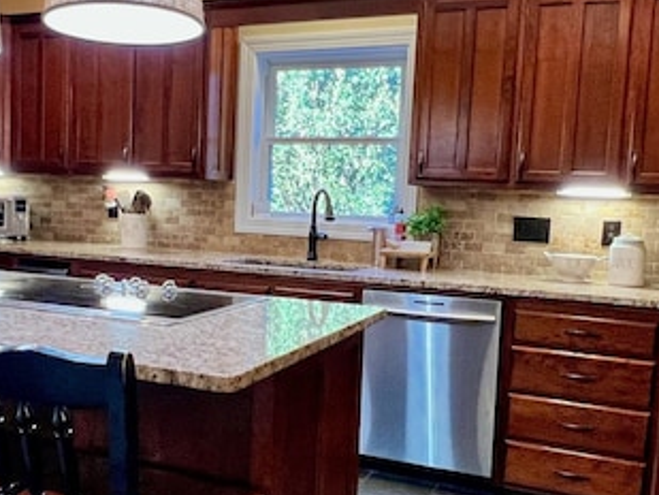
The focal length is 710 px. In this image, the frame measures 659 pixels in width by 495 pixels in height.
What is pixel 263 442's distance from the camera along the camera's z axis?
158 centimetres

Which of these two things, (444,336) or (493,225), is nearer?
(444,336)

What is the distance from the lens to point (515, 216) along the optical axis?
3792mm

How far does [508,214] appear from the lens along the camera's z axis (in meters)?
3.80

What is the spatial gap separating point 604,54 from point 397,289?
4.64 ft

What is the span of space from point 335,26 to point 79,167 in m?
1.80

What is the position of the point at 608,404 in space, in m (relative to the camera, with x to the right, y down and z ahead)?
(1.16, 0.66, 3.07)

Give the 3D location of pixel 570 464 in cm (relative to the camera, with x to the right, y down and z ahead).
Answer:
(102, 93, 312)

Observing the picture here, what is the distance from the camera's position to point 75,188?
15.6 ft

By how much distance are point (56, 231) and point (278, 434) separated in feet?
12.2

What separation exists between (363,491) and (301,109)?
7.25ft

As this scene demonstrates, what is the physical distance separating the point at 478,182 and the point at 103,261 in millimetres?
2091

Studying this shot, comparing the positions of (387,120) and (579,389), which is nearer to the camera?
(579,389)

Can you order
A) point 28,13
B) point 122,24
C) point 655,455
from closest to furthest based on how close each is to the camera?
point 122,24 → point 655,455 → point 28,13

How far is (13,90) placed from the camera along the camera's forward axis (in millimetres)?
4435

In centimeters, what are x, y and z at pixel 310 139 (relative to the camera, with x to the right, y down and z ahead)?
(-13, -64, 423)

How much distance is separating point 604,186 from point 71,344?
2.62 m

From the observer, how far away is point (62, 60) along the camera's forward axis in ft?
14.1

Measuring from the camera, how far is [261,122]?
428 centimetres

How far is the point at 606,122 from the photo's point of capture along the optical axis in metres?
3.34

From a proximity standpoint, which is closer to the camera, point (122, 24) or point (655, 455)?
point (122, 24)

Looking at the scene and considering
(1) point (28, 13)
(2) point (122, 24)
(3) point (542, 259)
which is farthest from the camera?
(1) point (28, 13)

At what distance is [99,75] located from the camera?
13.9ft
